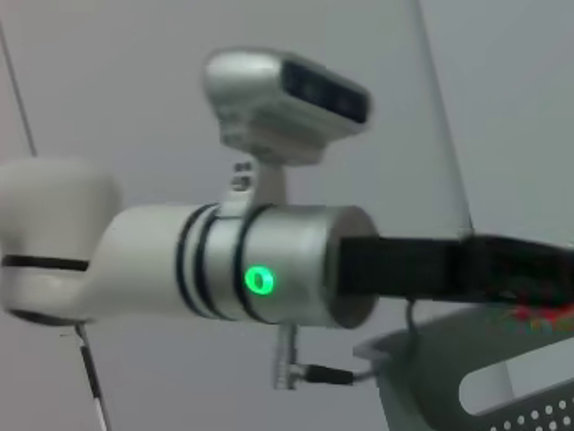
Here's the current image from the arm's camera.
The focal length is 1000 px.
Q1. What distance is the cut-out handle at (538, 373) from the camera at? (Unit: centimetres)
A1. 93.9

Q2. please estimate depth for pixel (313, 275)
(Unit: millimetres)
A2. 463

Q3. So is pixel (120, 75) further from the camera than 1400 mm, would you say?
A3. nope

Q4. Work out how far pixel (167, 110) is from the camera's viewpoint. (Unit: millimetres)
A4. 879

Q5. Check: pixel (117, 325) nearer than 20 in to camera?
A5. nope

